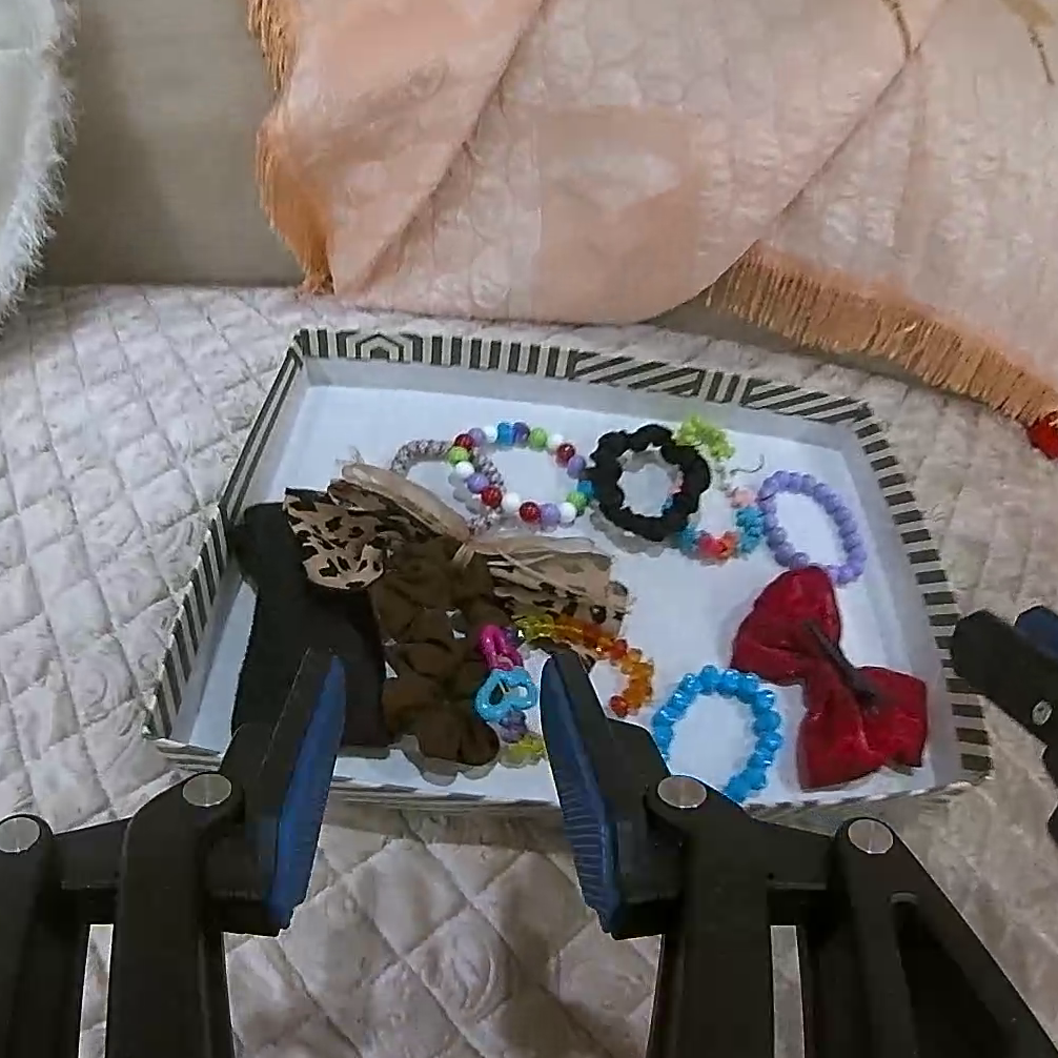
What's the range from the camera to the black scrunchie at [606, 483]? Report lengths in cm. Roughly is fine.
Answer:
Close to 29 cm.
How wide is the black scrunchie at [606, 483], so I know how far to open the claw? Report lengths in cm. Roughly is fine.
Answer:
6 cm, roughly.
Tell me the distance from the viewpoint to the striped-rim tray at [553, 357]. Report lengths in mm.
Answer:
Depth: 326 mm.
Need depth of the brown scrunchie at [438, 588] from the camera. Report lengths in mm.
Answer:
I'd say 234 mm.
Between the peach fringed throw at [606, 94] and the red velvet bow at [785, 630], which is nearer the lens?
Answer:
Going with the red velvet bow.
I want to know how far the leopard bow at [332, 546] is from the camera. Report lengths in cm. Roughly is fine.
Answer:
Approximately 23 cm.
